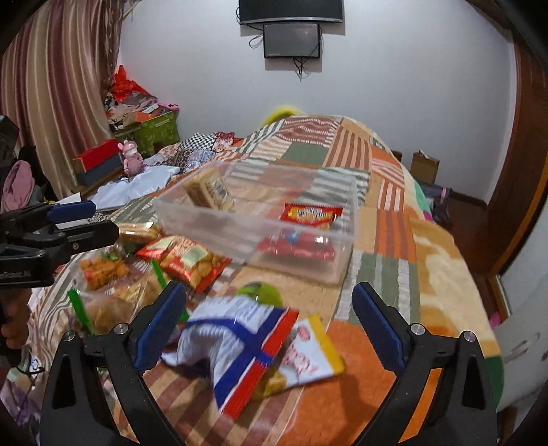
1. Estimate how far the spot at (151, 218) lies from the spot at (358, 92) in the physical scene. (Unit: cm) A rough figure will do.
156
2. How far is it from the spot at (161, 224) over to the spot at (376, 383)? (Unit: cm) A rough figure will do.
32
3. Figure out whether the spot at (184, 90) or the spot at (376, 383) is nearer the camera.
spot at (376, 383)
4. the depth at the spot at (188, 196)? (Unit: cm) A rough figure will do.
31
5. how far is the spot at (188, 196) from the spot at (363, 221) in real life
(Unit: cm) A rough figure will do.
29
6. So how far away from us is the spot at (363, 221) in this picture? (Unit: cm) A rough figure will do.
33
